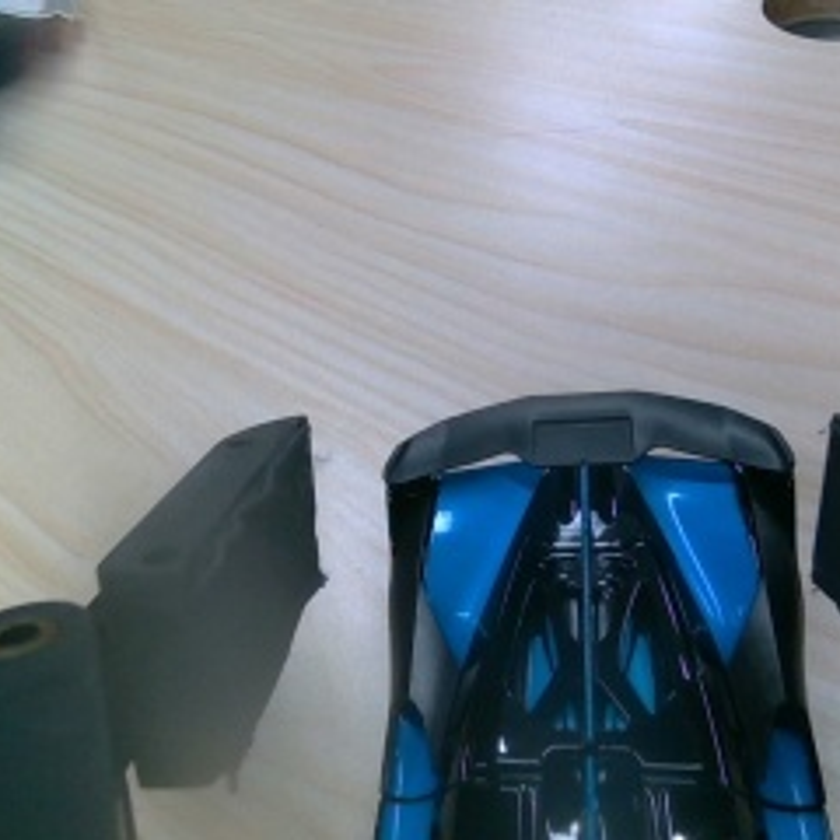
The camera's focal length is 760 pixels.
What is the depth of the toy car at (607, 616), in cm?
11.2
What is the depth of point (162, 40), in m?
0.32
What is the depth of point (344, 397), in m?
0.19
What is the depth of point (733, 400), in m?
0.17
